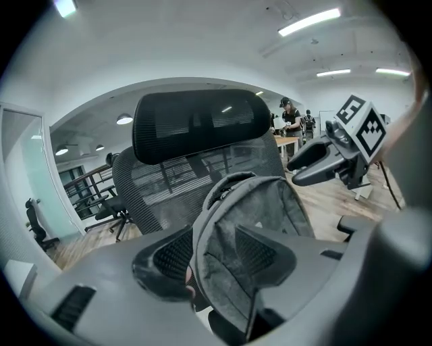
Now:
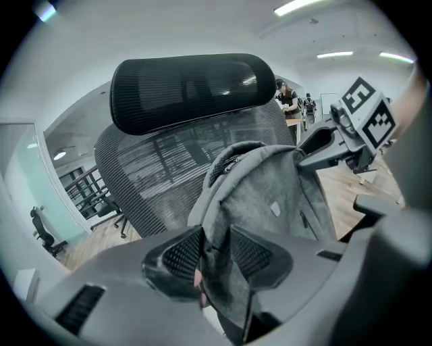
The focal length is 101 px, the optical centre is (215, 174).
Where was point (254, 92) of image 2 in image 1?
[251, 126]
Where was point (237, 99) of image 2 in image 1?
[235, 131]
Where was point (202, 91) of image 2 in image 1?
[206, 123]
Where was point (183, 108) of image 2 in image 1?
[190, 138]
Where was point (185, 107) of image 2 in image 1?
[191, 137]
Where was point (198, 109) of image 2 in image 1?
[201, 139]
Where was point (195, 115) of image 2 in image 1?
[198, 144]
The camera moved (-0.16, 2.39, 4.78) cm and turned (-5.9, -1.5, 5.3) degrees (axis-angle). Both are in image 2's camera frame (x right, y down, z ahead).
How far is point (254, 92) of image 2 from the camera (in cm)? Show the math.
Match in image 1: (251, 126)
Lens distortion: too large to triangulate
Depth ~ 20.4 cm
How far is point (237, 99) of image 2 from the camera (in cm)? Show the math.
Match in image 1: (235, 131)
Lens distortion: too large to triangulate
Depth ~ 20.4 cm
